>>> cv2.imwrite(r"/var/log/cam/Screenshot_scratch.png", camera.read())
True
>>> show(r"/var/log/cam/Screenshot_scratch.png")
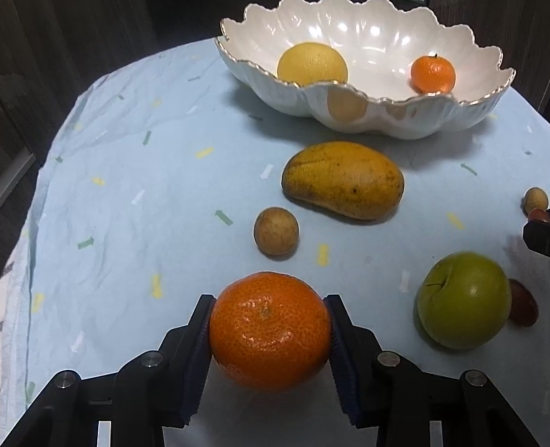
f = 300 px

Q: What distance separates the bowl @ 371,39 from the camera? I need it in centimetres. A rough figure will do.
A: 32
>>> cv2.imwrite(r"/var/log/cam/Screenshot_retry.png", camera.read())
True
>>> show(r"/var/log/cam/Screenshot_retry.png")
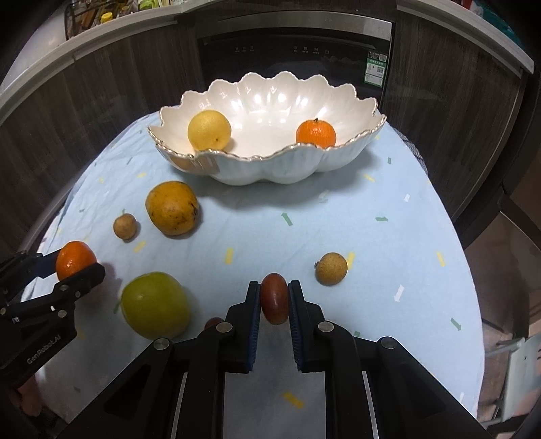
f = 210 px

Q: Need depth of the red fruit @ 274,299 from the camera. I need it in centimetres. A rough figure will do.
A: 11
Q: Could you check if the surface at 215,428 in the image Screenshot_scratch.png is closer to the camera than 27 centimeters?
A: Yes.
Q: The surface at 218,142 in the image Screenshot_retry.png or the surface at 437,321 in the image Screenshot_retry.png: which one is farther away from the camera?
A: surface at 218,142 in the image Screenshot_retry.png
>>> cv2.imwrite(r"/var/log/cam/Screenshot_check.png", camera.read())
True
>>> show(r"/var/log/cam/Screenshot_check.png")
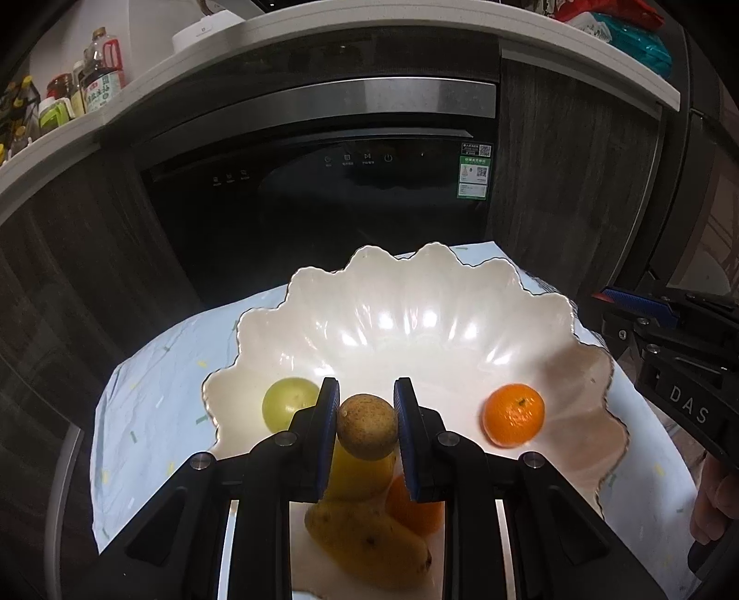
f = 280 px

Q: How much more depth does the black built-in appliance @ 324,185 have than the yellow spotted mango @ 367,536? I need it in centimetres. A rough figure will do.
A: 27
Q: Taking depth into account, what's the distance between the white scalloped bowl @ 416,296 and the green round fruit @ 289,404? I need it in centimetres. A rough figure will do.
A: 15
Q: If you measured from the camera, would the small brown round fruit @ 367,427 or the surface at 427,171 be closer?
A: small brown round fruit @ 367,427
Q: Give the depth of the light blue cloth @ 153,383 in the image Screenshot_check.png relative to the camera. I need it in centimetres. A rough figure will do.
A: 24
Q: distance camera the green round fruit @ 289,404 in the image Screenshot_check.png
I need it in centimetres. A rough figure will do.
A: 17
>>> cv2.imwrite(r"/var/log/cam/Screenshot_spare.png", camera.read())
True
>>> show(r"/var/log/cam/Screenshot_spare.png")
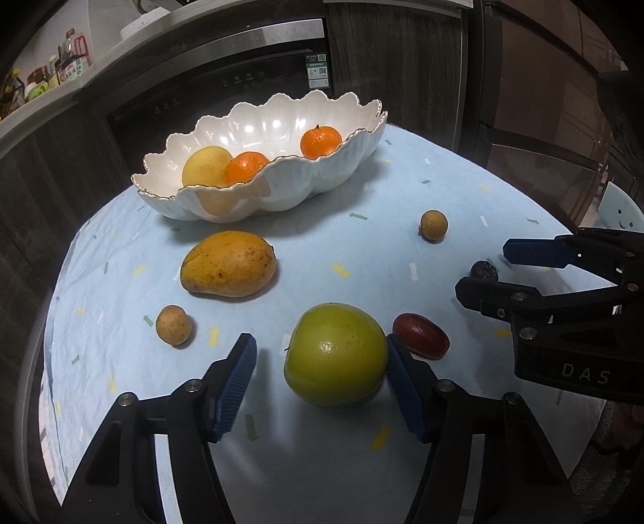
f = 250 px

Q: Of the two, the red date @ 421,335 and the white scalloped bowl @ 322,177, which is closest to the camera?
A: red date
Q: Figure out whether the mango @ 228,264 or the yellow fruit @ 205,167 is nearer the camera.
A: mango
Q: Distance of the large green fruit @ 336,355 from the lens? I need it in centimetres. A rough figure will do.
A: 9
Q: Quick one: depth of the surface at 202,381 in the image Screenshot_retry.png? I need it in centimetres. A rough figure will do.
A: 5
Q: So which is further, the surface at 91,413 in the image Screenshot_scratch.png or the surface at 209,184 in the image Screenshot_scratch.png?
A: surface at 209,184 in the image Screenshot_scratch.png
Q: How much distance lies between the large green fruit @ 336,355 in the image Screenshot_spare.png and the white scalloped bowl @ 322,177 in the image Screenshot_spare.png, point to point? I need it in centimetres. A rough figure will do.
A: 13
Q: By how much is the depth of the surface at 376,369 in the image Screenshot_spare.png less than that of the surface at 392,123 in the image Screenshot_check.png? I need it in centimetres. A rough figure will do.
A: 21
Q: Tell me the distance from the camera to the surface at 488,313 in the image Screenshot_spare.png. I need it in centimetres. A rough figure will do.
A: 10
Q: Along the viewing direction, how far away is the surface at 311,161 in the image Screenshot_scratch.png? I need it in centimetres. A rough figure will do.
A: 18
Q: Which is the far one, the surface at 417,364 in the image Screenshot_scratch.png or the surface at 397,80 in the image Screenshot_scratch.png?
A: surface at 397,80 in the image Screenshot_scratch.png
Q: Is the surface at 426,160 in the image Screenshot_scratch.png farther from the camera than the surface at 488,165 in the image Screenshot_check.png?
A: No.
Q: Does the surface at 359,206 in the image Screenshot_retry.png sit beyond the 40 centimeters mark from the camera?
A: No.
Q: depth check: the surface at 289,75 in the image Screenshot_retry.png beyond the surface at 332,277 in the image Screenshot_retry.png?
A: Yes.
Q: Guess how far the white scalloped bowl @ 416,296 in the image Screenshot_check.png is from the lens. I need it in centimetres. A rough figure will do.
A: 25
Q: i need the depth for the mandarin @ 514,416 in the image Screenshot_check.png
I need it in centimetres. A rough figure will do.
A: 16
